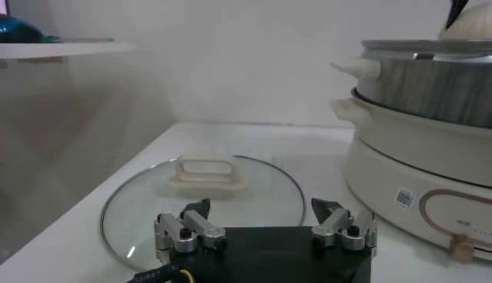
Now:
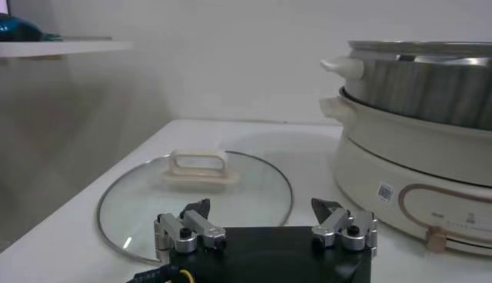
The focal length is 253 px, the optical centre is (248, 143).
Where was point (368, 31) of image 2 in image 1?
[375, 30]
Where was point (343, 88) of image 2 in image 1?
[355, 89]
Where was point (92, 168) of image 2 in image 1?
[93, 173]
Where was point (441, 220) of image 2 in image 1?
[467, 228]
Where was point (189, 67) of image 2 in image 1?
[192, 69]
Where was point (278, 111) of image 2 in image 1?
[283, 113]
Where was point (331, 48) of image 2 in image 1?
[338, 48]
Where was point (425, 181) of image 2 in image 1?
[449, 187]
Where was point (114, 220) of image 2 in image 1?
[118, 229]
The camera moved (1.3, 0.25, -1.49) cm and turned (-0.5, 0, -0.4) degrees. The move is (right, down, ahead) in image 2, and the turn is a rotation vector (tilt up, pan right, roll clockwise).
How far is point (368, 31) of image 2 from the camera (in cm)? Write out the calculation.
Same point in image 1: (375, 30)
Lens distortion: small
Without the rotation = (375, 30) rotated by (0.5, 0, 0.4) degrees = (376, 28)
Disparity in x = 376 - 368 = 8 px, too small to triangulate
Estimated depth ~ 59.8 cm
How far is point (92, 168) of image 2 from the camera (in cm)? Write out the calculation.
Same point in image 1: (93, 173)
Lens distortion: small
Without the rotation = (93, 173) rotated by (0.5, 0, 0.4) degrees = (93, 170)
Disparity in y = 170 - 168 = 2 px, too small to triangulate
Estimated depth ~ 84.1 cm
